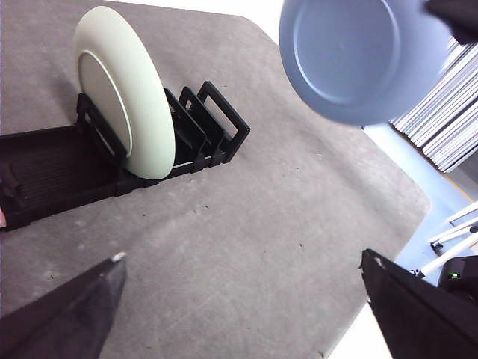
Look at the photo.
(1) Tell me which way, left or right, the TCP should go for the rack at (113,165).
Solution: left
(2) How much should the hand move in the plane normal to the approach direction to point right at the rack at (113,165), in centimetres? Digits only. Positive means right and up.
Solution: (-16.5, -6.1)
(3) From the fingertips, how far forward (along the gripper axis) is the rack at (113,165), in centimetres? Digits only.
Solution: 29.7
